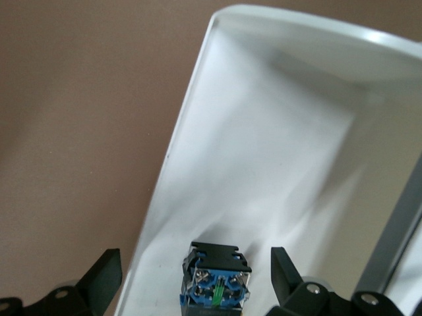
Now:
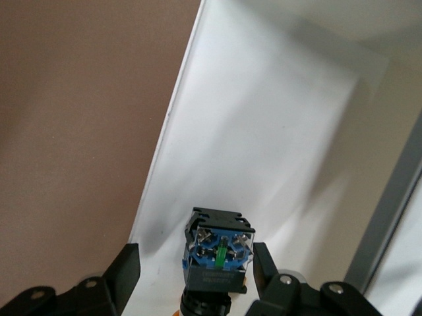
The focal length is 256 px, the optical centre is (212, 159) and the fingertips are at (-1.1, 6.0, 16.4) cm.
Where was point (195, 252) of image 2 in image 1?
[193, 292]
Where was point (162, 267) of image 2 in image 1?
[160, 299]
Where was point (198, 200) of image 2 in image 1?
[197, 232]
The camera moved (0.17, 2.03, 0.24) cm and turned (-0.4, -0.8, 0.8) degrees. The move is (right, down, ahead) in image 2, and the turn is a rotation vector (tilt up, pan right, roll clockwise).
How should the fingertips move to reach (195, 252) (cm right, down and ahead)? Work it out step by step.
In image 1: (193, 292)
Lens distortion: small
With the camera's turn undone = (193, 292) rotated by (0.4, 0.8, -0.8) degrees = (198, 290)
Disparity in y = 290 - 252 = 38 px
Pixels from centre = 290 - 159 = 131 px
Depth = (focal length · move down - pixels from centre · move ahead) / disparity = (256 · 2.03 - 131 · 0.24) / 38 = (519.68 - 31.44) / 38 = 488.24 / 38 = 12.8 cm
Right of the camera = (x - centre x) · depth / focal length = (195 - 212) · 12.8 / 256 = -0.9 cm
Down from the camera = (y - centre y) · depth / focal length = (252 - 159) · 12.8 / 256 = 4.7 cm
From the fingertips = (right, down, depth) - fingertips = (-0.9, 4.7, 12.8) - (-1.1, 6.0, 16.4) = (0.2, -1.3, -3.6) cm
Between the fingers? maybe
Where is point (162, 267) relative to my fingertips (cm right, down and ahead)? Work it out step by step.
In image 1: (160, 299)
Lens distortion: small
With the camera's turn undone = (160, 299) rotated by (0.4, 0.8, -0.8) degrees = (166, 297)
Disparity in y = 297 - 267 = 30 px
Pixels from centre = 297 - 159 = 138 px
Depth = (focal length · move down - pixels from centre · move ahead) / disparity = (256 · 2.03 - 138 · 0.24) / 30 = (519.68 - 33.12) / 30 = 486.56 / 30 = 16.2 cm
Right of the camera = (x - centre x) · depth / focal length = (162 - 212) · 16.2 / 256 = -3.2 cm
Down from the camera = (y - centre y) · depth / focal length = (267 - 159) · 16.2 / 256 = 6.8 cm
From the fingertips = (right, down, depth) - fingertips = (-3.2, 6.8, 16.2) - (-1.1, 6.0, 16.4) = (-2.1, 0.8, -0.2) cm
Between the fingers? maybe
